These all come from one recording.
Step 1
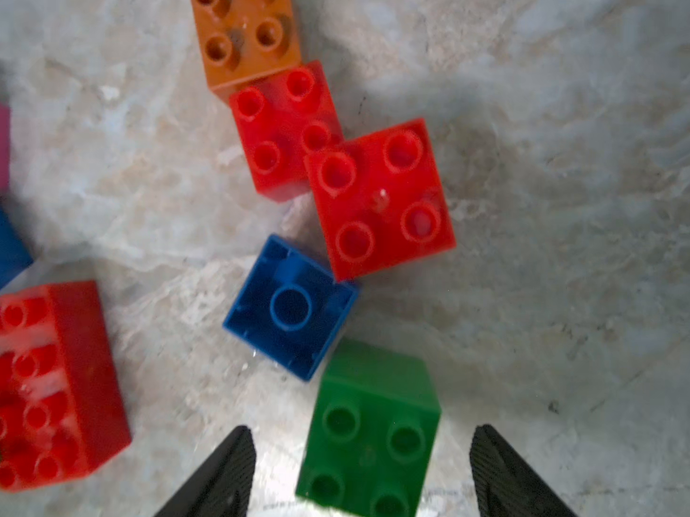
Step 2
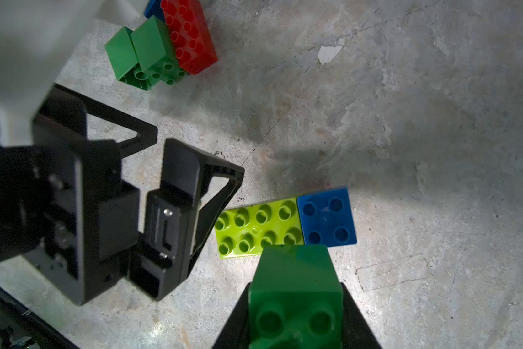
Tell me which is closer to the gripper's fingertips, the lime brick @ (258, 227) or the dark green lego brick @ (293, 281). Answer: the dark green lego brick
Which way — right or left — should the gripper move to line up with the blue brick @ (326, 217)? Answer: right
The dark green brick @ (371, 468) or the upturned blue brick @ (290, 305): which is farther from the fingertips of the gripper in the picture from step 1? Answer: the upturned blue brick
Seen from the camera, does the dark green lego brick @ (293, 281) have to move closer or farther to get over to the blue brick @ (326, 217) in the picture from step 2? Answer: farther
